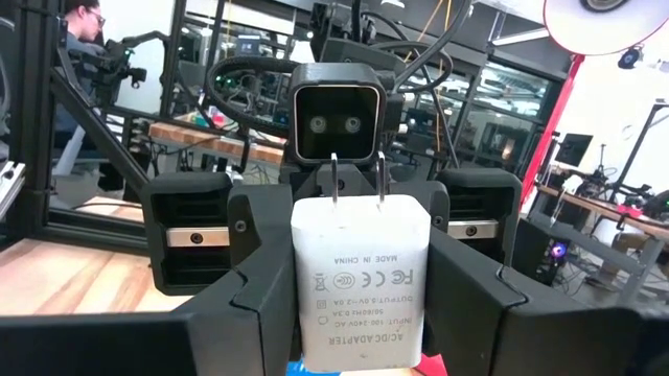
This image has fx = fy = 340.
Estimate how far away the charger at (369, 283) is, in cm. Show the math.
Physical size ≈ 3.4 cm
Endpoints: (298, 283), (423, 283)
Size in pixels = 423 - 298 = 125 px
Depth = focal length * physical size / size in pixels = 340 * 3.4 / 125 = 9.2 cm
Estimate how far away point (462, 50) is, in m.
4.63
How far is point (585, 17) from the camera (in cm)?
42.5
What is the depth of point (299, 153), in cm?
18.3
